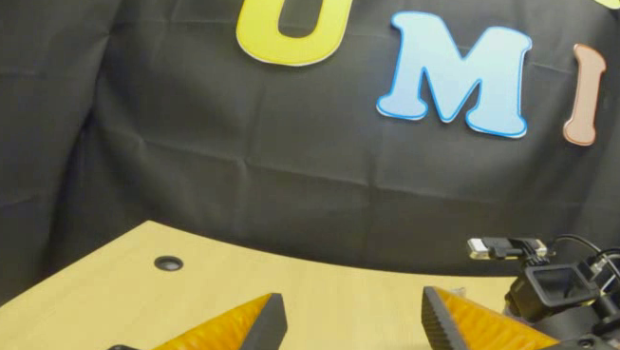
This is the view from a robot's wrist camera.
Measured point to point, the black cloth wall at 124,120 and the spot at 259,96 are 48.0 centimeters apart.
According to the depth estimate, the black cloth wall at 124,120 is 85.6 centimeters from the camera.
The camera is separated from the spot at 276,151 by 81.1 centimeters.
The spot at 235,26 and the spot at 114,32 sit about 51.4 centimeters from each other.
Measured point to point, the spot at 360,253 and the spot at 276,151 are 39.6 centimeters apart.
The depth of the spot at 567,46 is 63.2 centimeters.
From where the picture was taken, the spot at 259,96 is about 79.7 centimeters away.
